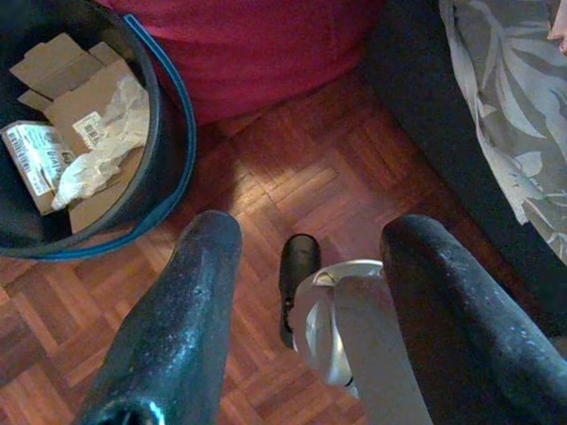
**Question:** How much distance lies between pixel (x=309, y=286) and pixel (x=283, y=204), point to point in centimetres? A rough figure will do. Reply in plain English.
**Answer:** They're about 28 centimeters apart.

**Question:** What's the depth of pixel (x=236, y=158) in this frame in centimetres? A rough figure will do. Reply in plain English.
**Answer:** Close to 65 centimeters.

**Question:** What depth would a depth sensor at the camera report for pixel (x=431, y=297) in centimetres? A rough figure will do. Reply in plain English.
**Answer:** It's about 7 centimeters away.

